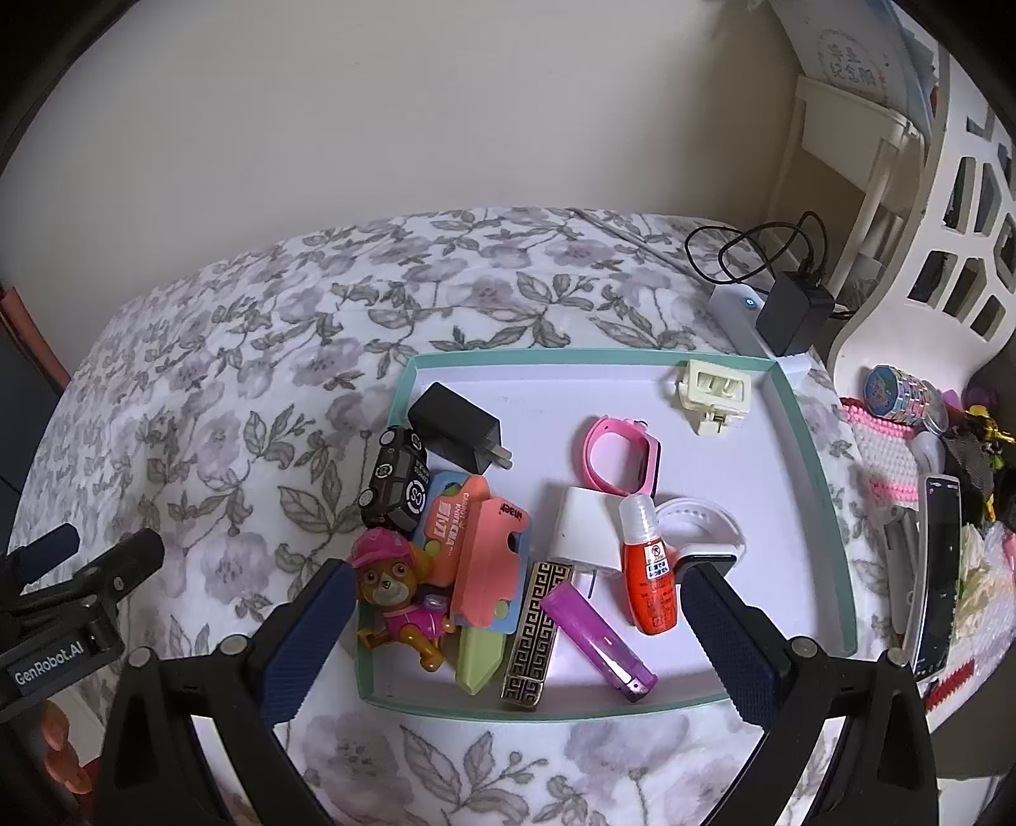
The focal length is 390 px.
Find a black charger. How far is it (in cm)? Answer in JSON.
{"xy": [454, 425], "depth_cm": 22.8}
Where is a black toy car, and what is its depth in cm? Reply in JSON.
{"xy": [393, 476], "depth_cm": 21.0}
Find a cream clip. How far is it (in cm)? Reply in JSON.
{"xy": [715, 391], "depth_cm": 25.0}
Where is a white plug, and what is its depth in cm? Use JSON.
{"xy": [581, 530], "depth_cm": 20.2}
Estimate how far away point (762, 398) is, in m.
0.275
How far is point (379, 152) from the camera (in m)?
0.397
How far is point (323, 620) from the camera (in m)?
0.082
